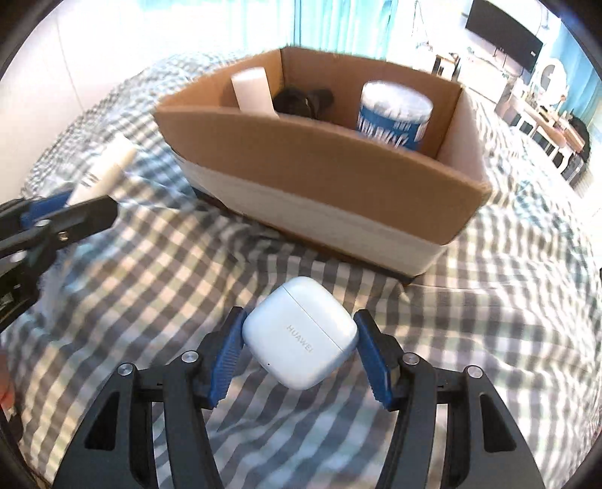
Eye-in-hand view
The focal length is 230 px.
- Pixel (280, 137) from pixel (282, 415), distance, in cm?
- about 15.1 centimetres
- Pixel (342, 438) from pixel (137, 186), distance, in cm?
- about 25.5 centimetres
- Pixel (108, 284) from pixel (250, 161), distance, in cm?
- about 13.6 centimetres
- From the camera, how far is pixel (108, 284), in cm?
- about 12.6 centimetres
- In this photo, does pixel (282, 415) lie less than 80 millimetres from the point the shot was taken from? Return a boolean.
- false
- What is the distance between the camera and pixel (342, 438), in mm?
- about 85 millimetres
